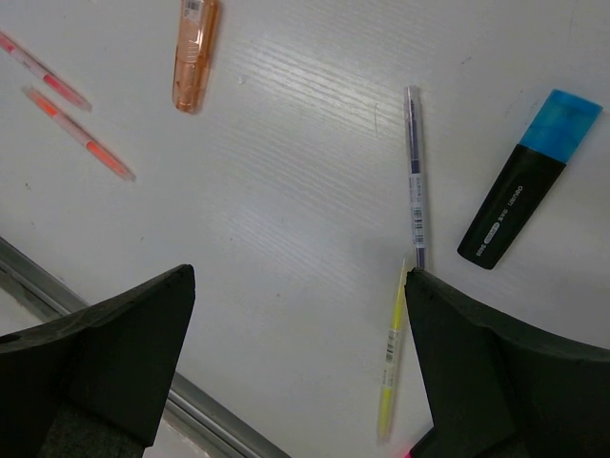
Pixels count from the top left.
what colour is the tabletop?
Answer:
greyish white
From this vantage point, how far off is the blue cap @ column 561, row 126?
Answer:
19.5 cm
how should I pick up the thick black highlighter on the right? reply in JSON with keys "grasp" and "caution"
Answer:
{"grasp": "close the jaws across the middle of the body, square to its long axis", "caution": "don't pull on the cap, it could come off"}
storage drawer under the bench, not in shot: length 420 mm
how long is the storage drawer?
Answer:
420 mm
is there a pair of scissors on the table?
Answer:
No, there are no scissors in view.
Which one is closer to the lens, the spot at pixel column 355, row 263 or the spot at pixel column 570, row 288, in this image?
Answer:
the spot at pixel column 570, row 288
